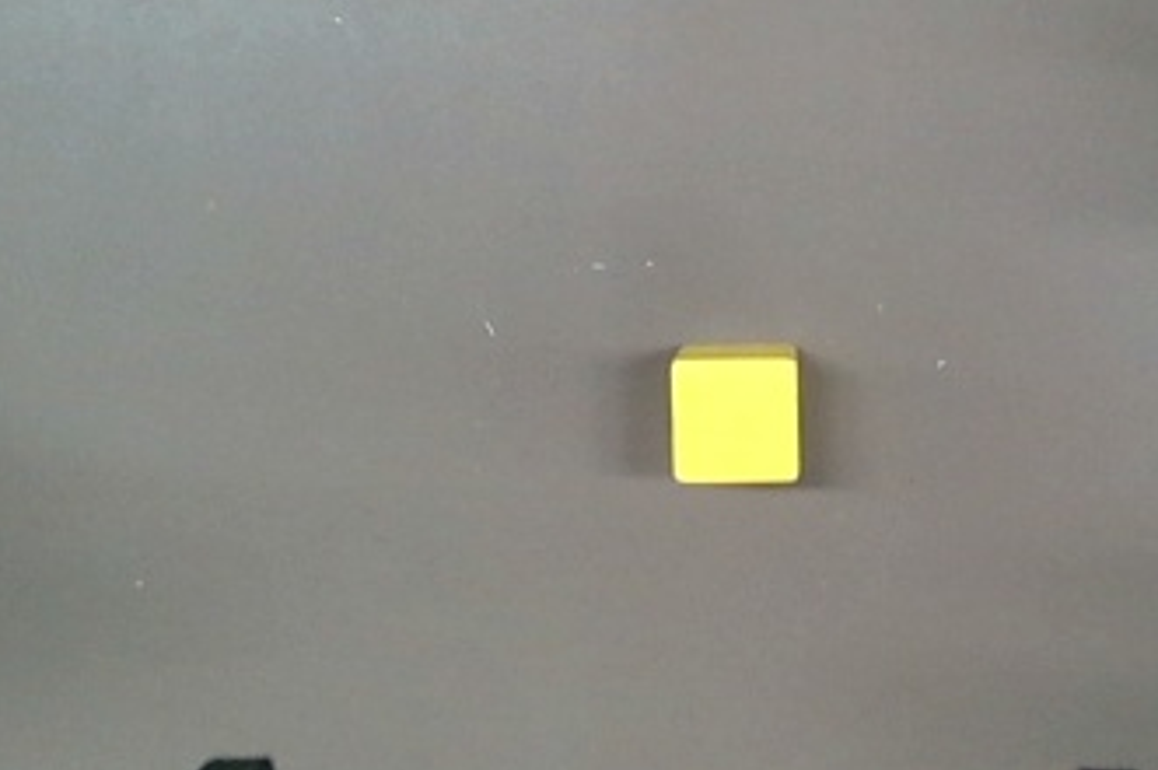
Q1. I'd like to know the width of the block.
A1. 0.051m.

Q2. what depth is the block at
A2. 0.535m.

